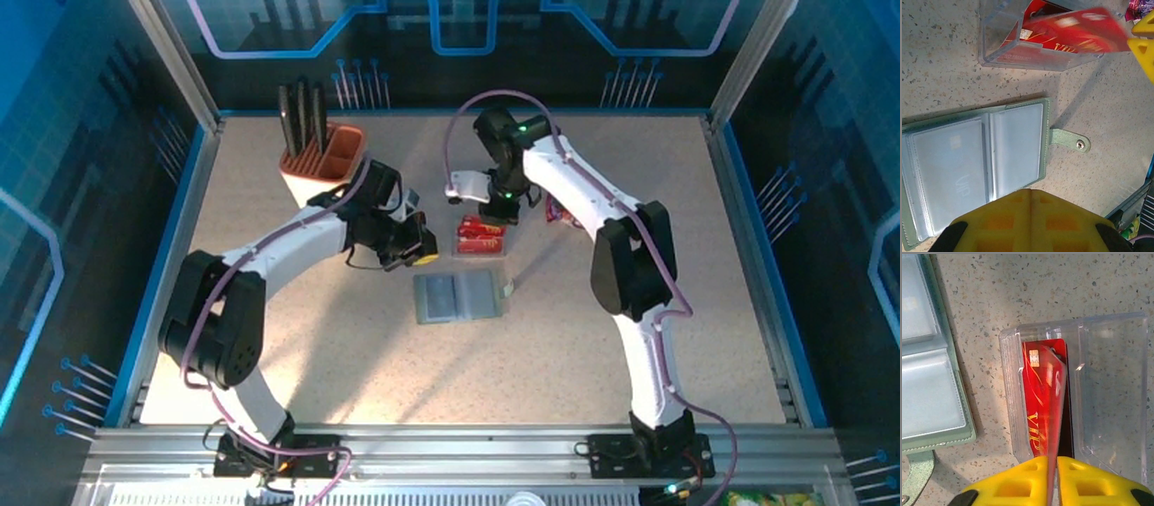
Input: Robot self-check: advance 100 mm in gripper direction; still short of the card holder at <918, 363>? Write 1 for yes and 0 for no.
Output: 0
Input: image from the wrist: is it up or down to get on the card holder at <918, 363>
Output: Up
Input: How far should you strafe to line up with the card holder at <918, 363>?
Output: Left by 98 mm
